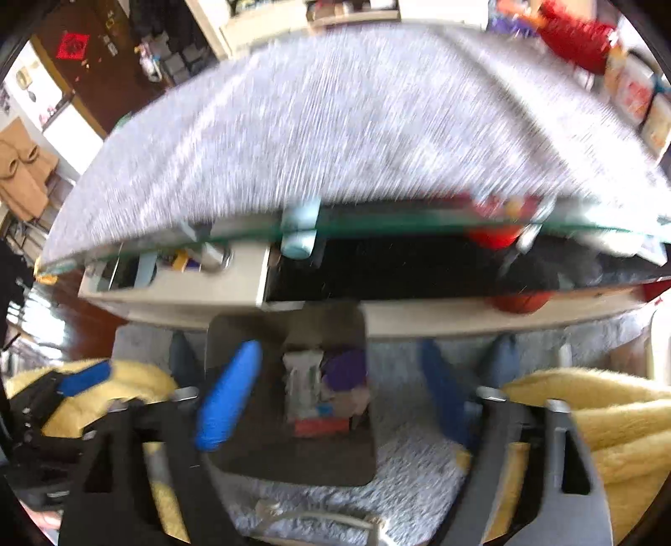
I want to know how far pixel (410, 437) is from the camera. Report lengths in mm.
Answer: 377 mm
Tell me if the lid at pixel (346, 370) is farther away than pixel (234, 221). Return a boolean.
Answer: true
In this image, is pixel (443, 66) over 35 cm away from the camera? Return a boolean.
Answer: false
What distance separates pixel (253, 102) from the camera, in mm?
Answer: 194 mm
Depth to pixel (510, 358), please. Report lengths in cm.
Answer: 36.3 cm
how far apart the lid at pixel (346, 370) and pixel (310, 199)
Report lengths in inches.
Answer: 13.8 in
